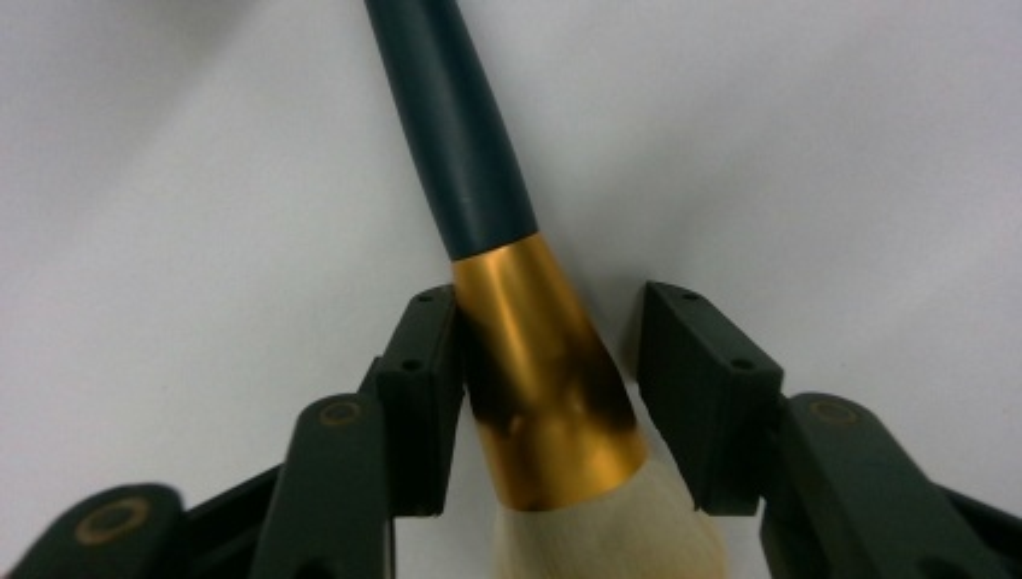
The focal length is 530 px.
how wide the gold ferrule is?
0.9 in
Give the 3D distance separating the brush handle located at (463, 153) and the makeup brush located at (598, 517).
2.3 in
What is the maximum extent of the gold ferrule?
1.6 in
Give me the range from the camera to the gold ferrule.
3.1 in
